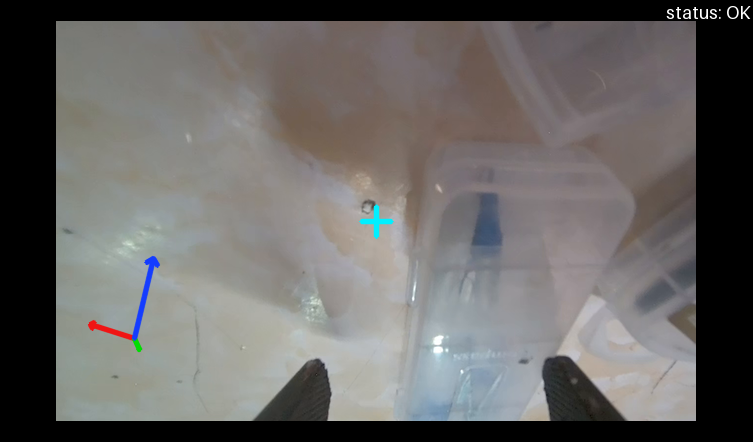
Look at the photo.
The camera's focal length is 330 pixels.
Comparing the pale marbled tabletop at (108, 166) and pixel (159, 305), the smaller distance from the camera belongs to the pale marbled tabletop at (108, 166).
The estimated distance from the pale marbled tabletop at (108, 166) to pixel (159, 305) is 4.1 centimeters.
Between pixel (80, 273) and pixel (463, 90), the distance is 9.9 centimeters.
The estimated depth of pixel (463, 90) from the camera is 6.1 centimeters.
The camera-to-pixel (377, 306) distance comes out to 10.2 centimeters.
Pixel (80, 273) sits 9.4 centimeters from the camera.
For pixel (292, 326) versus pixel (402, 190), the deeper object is pixel (292, 326).
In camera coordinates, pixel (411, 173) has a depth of 7.2 centimeters.
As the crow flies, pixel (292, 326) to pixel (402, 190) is 5.7 centimeters.
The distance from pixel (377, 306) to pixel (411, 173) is 4.5 centimeters.
